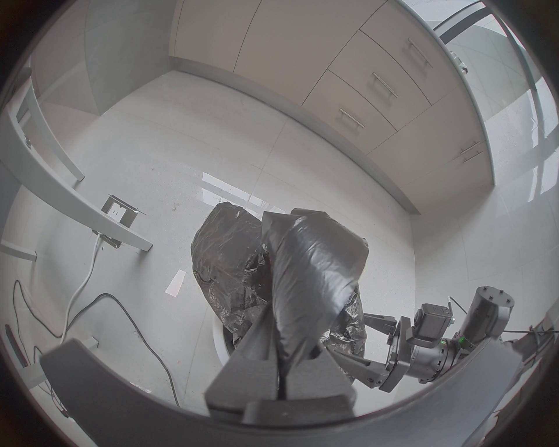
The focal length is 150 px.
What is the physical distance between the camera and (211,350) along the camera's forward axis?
0.29 m

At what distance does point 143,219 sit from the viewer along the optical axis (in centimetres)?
32.3

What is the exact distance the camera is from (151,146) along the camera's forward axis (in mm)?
379

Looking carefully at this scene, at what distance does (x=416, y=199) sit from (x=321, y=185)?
85.0 centimetres

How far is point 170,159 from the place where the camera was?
400 mm

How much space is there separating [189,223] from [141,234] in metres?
0.14

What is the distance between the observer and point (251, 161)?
0.53m

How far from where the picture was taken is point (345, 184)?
73.6cm

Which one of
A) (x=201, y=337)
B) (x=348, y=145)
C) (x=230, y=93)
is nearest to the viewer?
(x=201, y=337)

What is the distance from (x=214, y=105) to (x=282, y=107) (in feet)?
1.16

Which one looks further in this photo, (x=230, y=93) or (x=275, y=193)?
(x=230, y=93)

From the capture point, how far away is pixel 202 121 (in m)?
0.49

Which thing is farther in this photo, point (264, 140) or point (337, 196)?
point (337, 196)

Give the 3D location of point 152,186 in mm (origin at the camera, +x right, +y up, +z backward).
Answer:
(-374, 109, -355)

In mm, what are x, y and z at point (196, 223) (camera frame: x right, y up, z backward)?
(-228, 1, -387)

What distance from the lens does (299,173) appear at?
613 mm

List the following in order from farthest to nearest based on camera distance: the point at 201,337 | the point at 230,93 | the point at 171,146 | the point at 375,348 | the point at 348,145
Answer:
the point at 348,145, the point at 230,93, the point at 375,348, the point at 171,146, the point at 201,337

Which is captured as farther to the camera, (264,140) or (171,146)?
(264,140)

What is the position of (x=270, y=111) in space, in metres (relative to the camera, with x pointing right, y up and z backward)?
(-0.047, 0.587, -0.680)

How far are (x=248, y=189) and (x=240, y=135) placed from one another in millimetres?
261

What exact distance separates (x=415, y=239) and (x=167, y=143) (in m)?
1.65

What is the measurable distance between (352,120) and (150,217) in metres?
0.90

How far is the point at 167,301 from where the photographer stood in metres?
0.29
